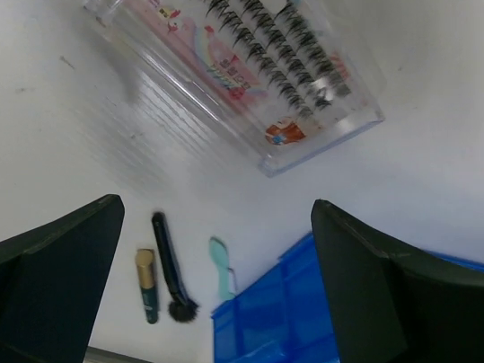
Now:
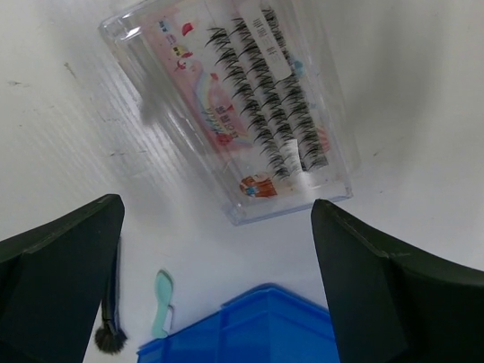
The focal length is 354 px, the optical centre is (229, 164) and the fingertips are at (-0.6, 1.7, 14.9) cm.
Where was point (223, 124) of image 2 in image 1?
[232, 77]
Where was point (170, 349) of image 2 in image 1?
[239, 308]
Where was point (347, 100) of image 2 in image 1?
[354, 16]
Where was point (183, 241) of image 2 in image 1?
[225, 204]
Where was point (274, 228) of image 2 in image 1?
[311, 171]
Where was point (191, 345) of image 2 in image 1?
[259, 301]
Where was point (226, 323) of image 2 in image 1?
[287, 274]
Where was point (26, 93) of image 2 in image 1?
[34, 97]
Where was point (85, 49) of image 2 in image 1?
[75, 37]
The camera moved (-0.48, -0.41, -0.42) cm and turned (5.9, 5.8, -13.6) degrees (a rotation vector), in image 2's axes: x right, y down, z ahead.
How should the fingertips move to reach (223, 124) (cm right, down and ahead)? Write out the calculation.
Match in image 1: (232, 77)
Lens distortion: small
Corrected for the turn = (232, 77) rotated by (-5.9, -5.8, 13.6) degrees = (212, 113)
Parallax in x = 212 - 223 = -11 px
Pixels from centre = 212 - 229 = -17 px
Depth = (focal length · move right - pixels from centre · move ahead) / parallax = (354 · (-0.48) - (-17) · (-0.42)) / (-11) = (-169.92 - 7.14) / (-11) = -177.06 / (-11) = 16.1 cm
Right of the camera = (x - centre x) · depth / focal length = (223 - 229) · 16.1 / 354 = -0.3 cm
Down from the camera = (y - centre y) · depth / focal length = (124 - 164) · 16.1 / 354 = -1.8 cm
Offset = (right, down, depth) - fingertips = (-0.3, -1.8, 16.1) - (-0.6, 1.7, 14.9) = (0.3, -3.5, 1.2) cm
Would closing now pinch that exact spot? no
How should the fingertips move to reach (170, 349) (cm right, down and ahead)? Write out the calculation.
Match in image 1: (239, 308)
Lens distortion: small
Corrected for the turn = (239, 308) rotated by (-5.9, -5.8, 13.6) degrees = (162, 347)
Parallax in x = 162 - 170 = -8 px, too small to triangulate
Depth by eye ≈ 30.3 cm
Right of the camera ≈ -5.1 cm
Down from the camera ≈ 16.0 cm
Offset = (right, down, depth) - fingertips = (-5.1, 16.0, 30.3) - (-0.6, 1.7, 14.9) = (-4.5, 14.3, 15.4) cm
Would closing now pinch that exact spot? no
